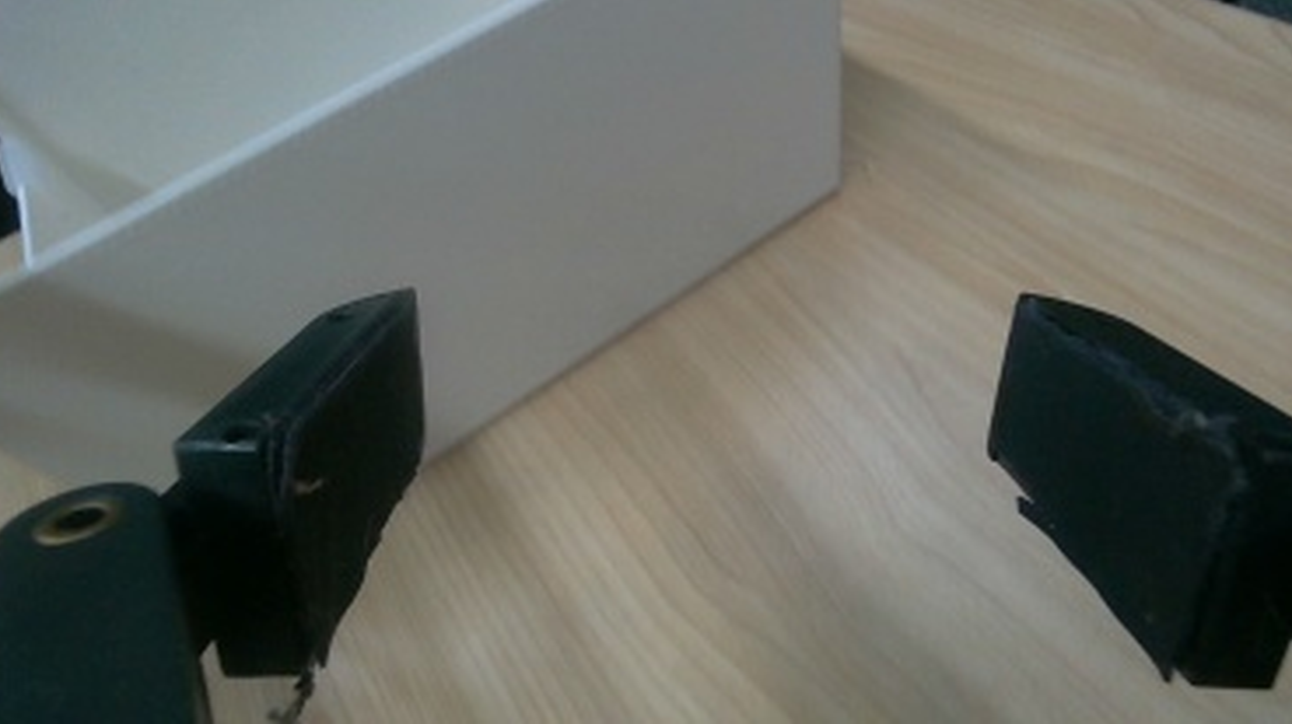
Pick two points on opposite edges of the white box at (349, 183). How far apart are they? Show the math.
Physical size ≈ 33.5 cm
Edge pixels: (12, 183), (835, 183)
Apparent size = 835 − 12 = 823 px
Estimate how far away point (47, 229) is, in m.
0.293
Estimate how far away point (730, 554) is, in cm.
24.1
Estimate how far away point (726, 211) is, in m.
0.291
